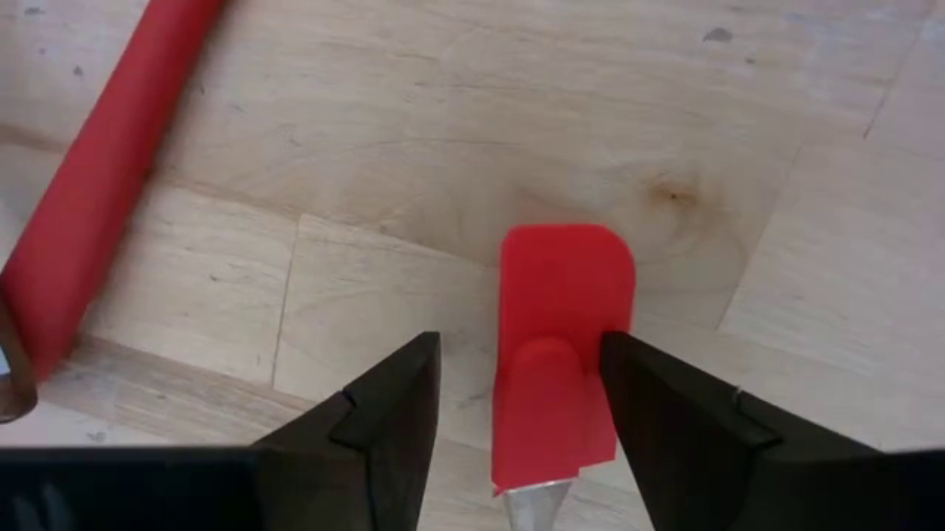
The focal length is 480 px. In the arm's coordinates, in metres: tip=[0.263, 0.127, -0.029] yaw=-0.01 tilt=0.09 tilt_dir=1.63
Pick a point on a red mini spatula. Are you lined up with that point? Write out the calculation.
Red mini spatula: at (569, 279)
Going straight down, the gripper lands at: (520, 349)
Gap right in the picture: about 0.008 m
Gap up in the picture: about 0.020 m
Picture right, in the arm's axes = (cos(yaw), sin(yaw)) = (cos(-0.01), sin(-0.01)) = (1.000, -0.010)
Picture up, in the arm's axes = (-sin(yaw), cos(yaw)) = (0.010, 1.000)
Move = gap right * picture right + gap up * picture up = 0.008 * (1.000, -0.010) + 0.020 * (0.010, 1.000) = (0.008, 0.020) m
Goal = tip + move = (0.263, 0.127) + (0.008, 0.020) = (0.271, 0.147) m
Distance to move = sqrt(0.008^2 + 0.020^2) = 0.022 m
Lined up (within 0.02 m)? 0.022 >= 0.02, so no
